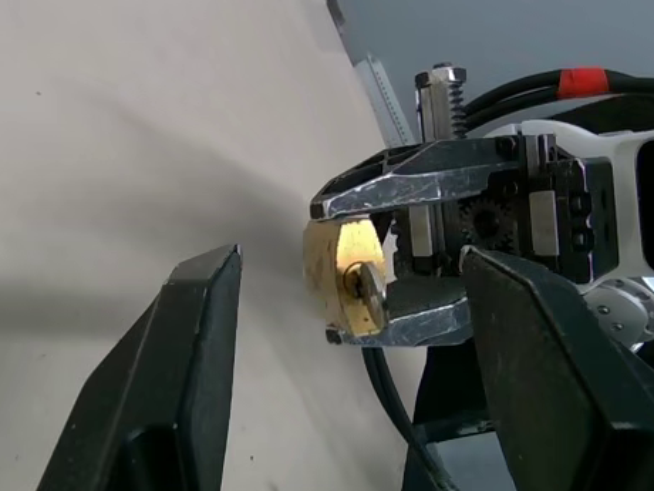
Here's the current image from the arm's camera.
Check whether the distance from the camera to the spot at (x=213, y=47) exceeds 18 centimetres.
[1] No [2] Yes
2
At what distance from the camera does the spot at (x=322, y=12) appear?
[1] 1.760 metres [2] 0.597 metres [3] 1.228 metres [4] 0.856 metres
2
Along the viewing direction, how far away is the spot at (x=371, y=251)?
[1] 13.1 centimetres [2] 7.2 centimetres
1
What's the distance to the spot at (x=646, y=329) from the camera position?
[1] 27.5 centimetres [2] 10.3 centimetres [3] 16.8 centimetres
1
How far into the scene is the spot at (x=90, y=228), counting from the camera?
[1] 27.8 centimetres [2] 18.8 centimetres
2
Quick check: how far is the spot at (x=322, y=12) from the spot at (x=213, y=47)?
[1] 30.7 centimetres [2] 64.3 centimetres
1
